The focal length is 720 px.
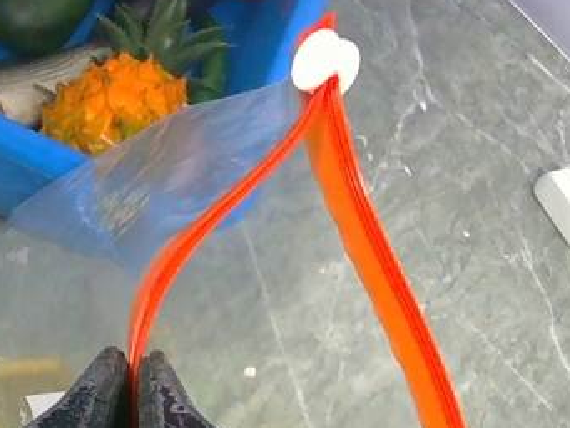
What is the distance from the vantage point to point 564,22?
811 mm

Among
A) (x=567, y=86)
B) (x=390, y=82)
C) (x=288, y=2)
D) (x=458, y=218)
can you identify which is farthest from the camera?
(x=567, y=86)

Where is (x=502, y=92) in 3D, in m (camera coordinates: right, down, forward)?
(0.188, -0.105, 0.693)

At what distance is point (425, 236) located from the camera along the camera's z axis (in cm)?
57.0

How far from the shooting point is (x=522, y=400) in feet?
1.73

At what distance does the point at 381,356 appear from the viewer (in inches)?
19.64

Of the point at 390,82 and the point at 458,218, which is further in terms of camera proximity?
the point at 390,82

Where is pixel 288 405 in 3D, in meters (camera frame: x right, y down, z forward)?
(0.001, 0.121, 0.453)

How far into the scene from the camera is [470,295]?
0.56m

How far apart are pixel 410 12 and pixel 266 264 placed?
322 mm

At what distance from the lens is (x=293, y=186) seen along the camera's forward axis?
54.5 centimetres

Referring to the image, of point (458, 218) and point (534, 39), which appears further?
point (534, 39)

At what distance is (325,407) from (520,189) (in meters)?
0.28

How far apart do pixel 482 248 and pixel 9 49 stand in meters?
0.38

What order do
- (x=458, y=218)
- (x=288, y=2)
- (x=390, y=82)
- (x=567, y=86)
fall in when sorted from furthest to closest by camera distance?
(x=567, y=86) → (x=390, y=82) → (x=458, y=218) → (x=288, y=2)

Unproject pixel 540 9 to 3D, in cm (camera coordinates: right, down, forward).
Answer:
(25.7, -20.9, 81.9)

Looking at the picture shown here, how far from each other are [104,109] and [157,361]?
276 millimetres

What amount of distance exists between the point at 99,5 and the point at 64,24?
6.6 cm

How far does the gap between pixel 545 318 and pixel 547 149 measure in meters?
0.17

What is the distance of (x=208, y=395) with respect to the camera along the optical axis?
434 mm

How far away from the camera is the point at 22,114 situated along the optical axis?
428 mm

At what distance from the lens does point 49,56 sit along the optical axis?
0.48m

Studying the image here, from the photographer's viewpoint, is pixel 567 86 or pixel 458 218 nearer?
pixel 458 218
